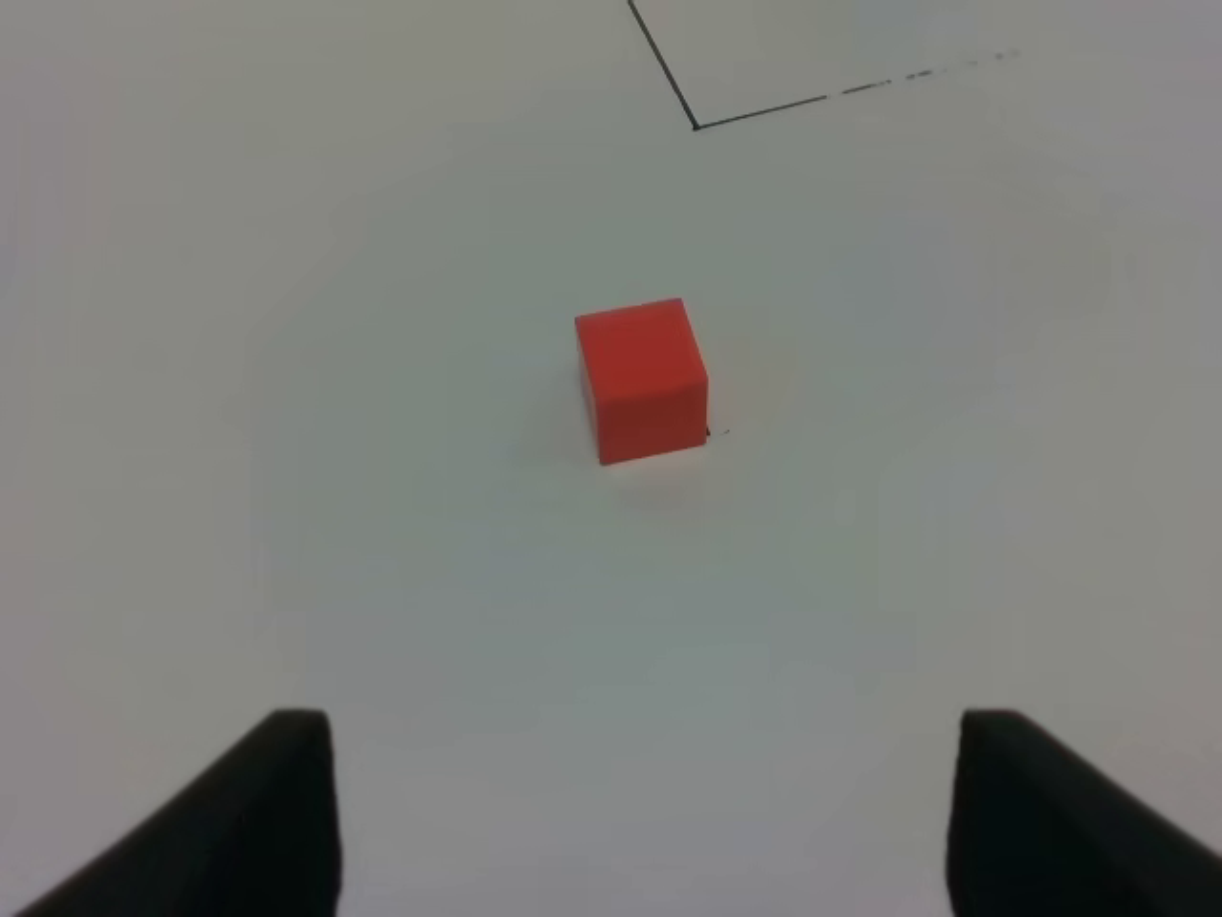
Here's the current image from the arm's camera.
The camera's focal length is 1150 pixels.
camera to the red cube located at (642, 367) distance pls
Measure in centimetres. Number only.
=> 40.3
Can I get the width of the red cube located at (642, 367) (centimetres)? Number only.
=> 4.2
